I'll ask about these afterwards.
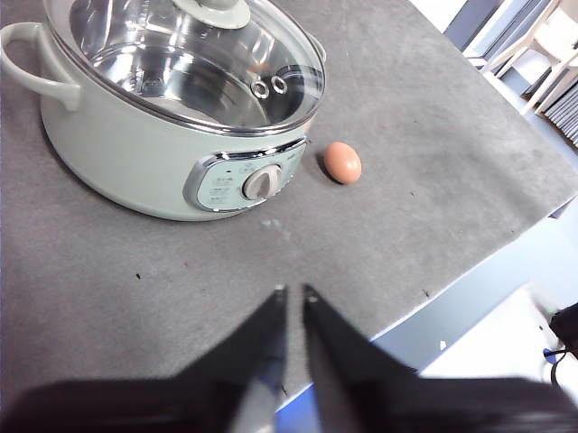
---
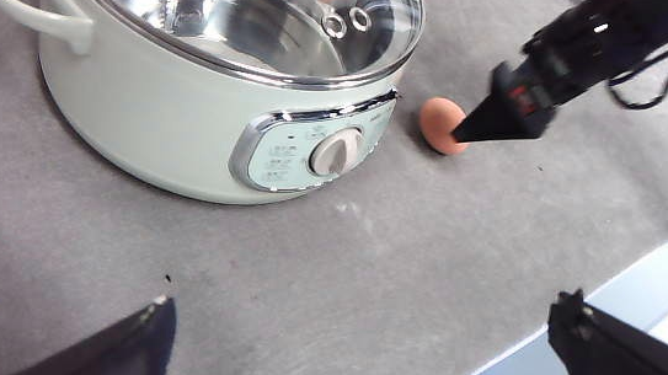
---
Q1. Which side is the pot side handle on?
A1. left

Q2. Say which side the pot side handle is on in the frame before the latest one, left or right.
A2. left

